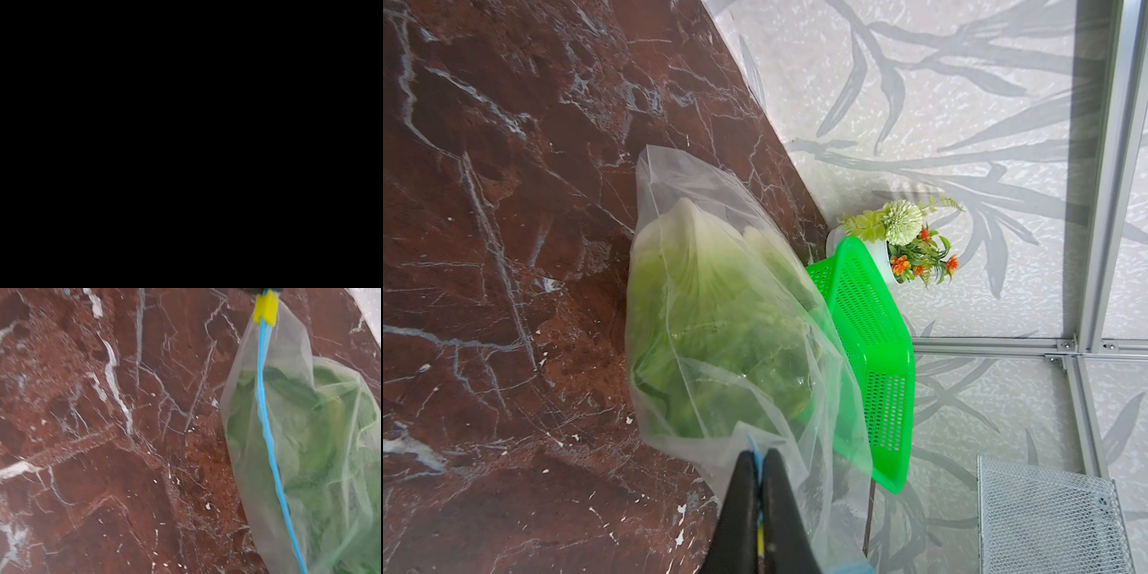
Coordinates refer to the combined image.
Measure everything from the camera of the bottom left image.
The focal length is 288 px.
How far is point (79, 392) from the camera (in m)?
0.31
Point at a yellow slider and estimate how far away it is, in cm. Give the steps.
Location: (265, 308)
Edge pixels: (264, 320), (270, 290)
Apparent size = √((270 - 264)² + (320 - 290)²) = 31 px
True size ≈ 1.4 cm
Depth = focal length × true size / apparent size = 288 × 1.4 / 31 = 13.0 cm
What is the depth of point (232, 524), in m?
0.33
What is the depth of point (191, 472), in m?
0.33
